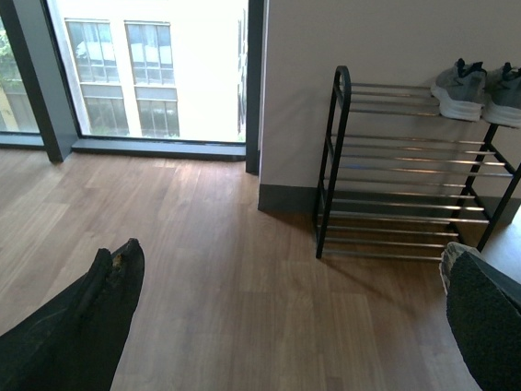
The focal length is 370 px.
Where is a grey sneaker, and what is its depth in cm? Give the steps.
Pixel: (457, 88)
Opposite edges: (454, 118), (462, 59)
Size in the image = sqrt((462 - 454)^2 + (118 - 59)^2) = 60 px
Actual size ≈ 13.2 cm
Depth = focal length * actual size / size in the image = 370 * 13.2 / 60 = 81.4 cm
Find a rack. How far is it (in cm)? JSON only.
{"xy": [425, 187], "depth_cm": 109.4}
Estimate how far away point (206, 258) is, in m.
1.06
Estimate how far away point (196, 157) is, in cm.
158.1
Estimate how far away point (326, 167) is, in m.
1.07
